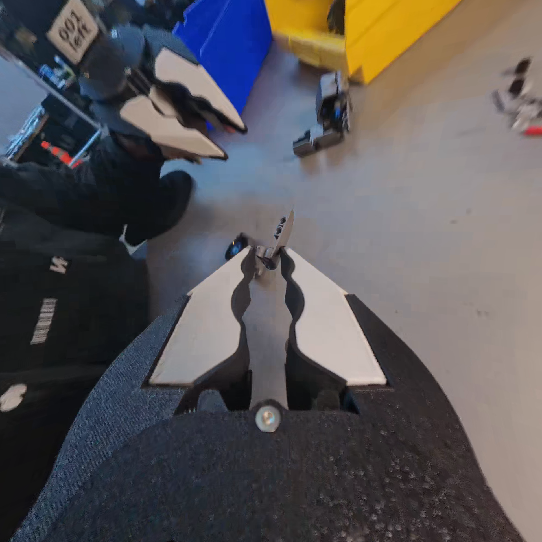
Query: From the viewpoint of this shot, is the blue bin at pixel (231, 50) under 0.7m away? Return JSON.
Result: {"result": true}
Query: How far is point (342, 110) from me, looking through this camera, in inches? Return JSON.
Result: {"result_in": 9.4}
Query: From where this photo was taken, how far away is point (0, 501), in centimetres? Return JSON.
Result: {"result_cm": 17.4}
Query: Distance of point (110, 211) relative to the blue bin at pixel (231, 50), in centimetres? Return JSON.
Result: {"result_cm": 32.9}
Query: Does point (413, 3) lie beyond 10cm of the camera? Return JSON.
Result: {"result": true}
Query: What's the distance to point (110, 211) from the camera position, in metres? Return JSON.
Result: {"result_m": 0.383}
